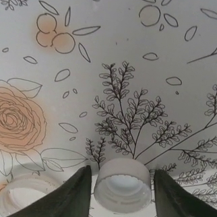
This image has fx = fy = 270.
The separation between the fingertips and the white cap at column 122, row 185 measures 0.7 cm.
